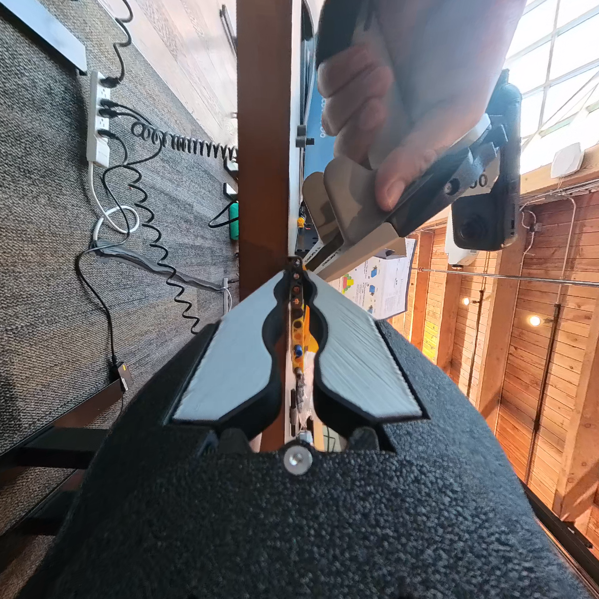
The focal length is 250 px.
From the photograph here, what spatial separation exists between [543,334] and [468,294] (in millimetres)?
1517

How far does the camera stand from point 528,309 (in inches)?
124.44

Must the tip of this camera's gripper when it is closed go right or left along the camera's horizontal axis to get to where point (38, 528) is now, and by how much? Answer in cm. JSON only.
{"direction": "left", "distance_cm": 64.1}

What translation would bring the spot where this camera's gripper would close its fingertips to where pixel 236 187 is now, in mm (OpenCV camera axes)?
(-545, -952, 2018)

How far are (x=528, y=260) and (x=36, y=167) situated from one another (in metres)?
4.386

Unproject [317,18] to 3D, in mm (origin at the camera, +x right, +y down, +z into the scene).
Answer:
(19, -307, 275)

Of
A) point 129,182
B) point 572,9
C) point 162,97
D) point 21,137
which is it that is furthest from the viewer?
point 572,9

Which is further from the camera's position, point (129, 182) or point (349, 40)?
point (129, 182)

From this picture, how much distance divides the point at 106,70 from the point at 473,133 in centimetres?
120.2

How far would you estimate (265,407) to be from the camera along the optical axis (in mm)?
69

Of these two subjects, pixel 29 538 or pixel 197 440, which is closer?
pixel 197 440

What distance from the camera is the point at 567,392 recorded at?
2.669m

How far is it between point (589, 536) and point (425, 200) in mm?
4282

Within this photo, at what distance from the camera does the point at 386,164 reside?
0.140 meters

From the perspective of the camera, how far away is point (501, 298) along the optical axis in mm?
3354

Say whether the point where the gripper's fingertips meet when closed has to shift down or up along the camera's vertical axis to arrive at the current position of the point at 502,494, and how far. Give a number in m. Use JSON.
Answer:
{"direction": "down", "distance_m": 0.053}

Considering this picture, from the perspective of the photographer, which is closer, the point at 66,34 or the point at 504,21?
the point at 504,21

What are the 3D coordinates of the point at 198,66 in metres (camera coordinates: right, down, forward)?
(-0.585, -1.347, 1.453)

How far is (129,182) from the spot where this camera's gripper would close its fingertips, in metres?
1.123

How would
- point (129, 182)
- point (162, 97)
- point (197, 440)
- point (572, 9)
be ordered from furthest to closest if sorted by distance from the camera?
point (572, 9)
point (162, 97)
point (129, 182)
point (197, 440)

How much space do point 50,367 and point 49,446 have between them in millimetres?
203

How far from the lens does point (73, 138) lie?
0.728m

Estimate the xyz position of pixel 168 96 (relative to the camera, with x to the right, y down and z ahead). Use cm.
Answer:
(-61.6, -95.7, 118.4)

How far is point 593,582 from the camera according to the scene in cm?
204.8

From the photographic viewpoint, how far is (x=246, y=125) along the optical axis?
5.90 inches

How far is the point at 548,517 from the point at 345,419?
391.6 cm

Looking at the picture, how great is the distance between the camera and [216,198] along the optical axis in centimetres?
181.6
